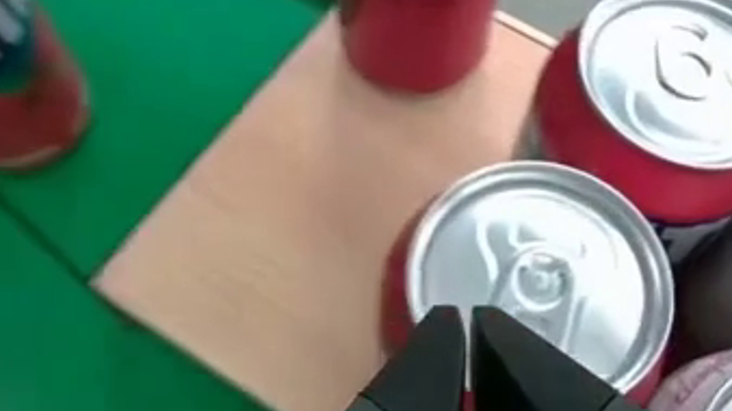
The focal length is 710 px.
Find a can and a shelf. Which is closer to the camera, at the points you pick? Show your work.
Can: at (540, 288), depth: about 14.0 cm
Shelf: at (291, 210), depth: about 27.6 cm
Depths: 14.0 < 27.6
Closer to the camera: can
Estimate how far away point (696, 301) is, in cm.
18.7
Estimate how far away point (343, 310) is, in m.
0.261
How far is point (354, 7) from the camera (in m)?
0.264
